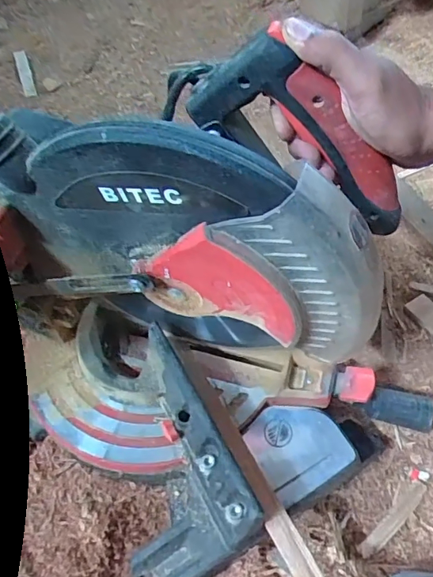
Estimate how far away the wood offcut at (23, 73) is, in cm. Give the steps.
Endpoints: (18, 50), (32, 97)
Physical span ≈ 8.6 cm
Span in pixels = sqrt((32 - 18)^2 + (97 - 50)^2) = 49 px
Focal length ≈ 490 px
Distance = focal length * physical span / span in pixels = 490 * 8.6 / 49 = 86.0 cm
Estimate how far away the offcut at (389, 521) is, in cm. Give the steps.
Endpoints: (421, 481), (363, 558)
Physical span ≈ 9.7 cm
Span in pixels = sqrt((421 - 363)^2 + (558 - 481)^2) = 96 px
Distance = focal length * physical span / span in pixels = 490 * 9.7 / 96 = 49.5 cm
